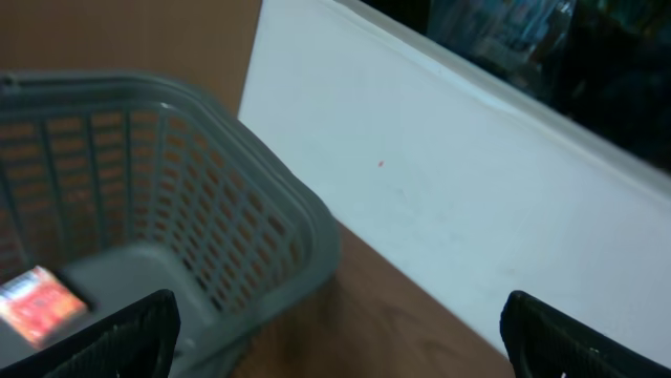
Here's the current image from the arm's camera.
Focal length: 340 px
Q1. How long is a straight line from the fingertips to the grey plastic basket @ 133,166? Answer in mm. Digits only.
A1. 393

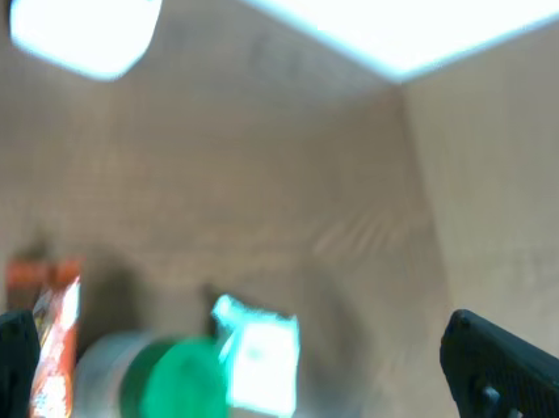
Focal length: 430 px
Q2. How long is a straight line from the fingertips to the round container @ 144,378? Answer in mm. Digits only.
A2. 154

